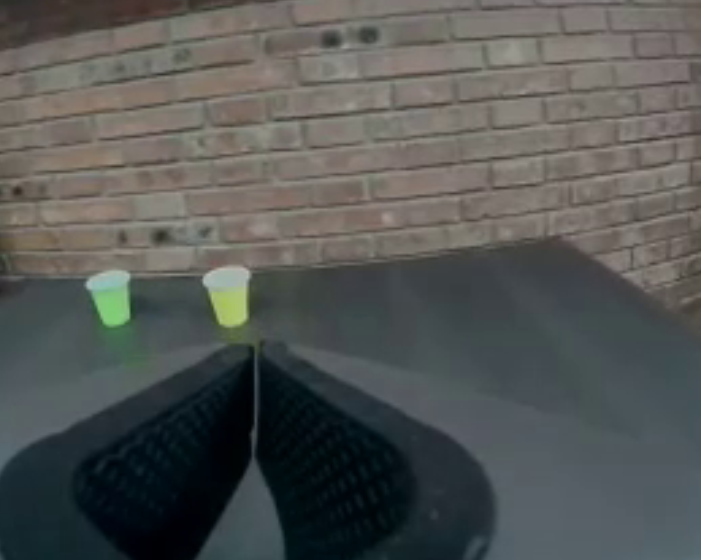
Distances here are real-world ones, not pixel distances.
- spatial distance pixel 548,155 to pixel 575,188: 3.8 inches
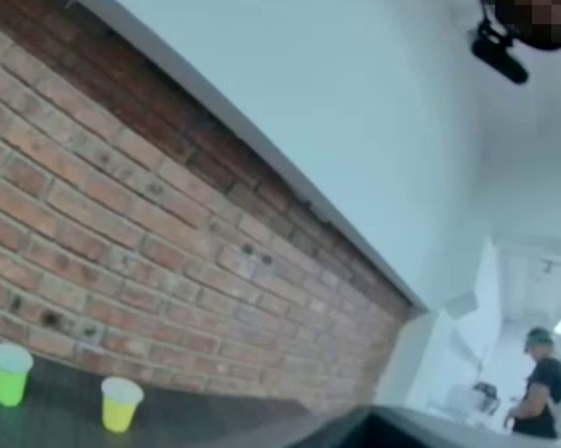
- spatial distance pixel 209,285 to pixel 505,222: 67.2 inches
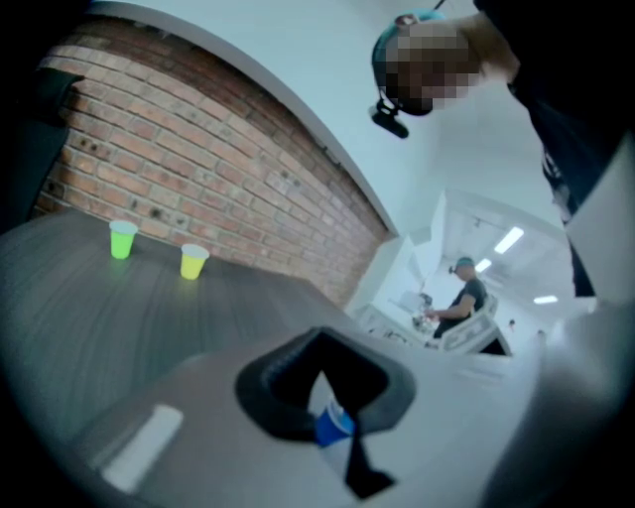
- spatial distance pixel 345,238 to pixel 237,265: 26.9 inches
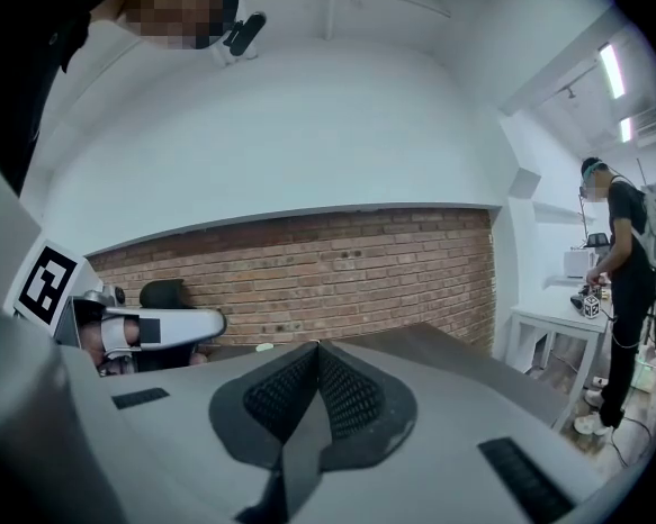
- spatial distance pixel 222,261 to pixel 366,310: 32.1 inches
